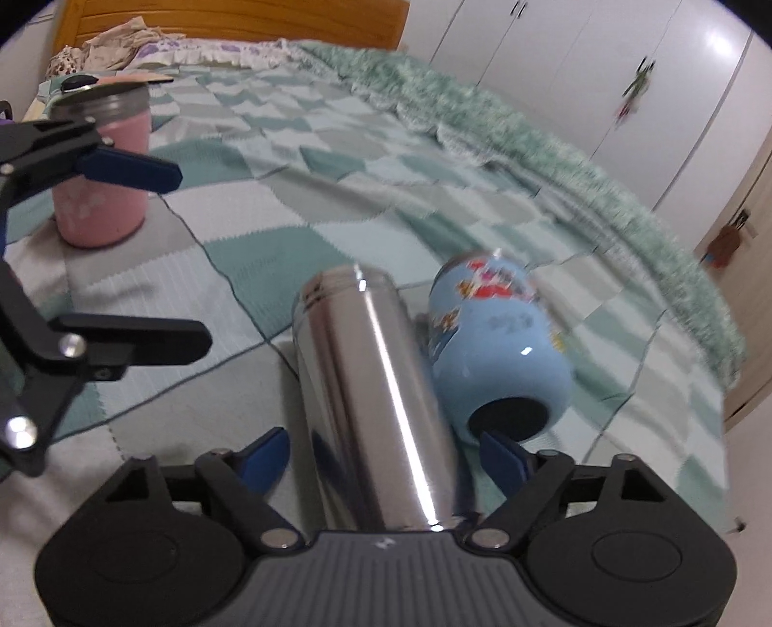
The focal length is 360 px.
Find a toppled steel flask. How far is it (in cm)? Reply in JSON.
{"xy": [371, 401], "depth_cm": 14.0}
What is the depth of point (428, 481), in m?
0.121
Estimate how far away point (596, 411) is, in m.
0.275
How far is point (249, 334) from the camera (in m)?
0.198
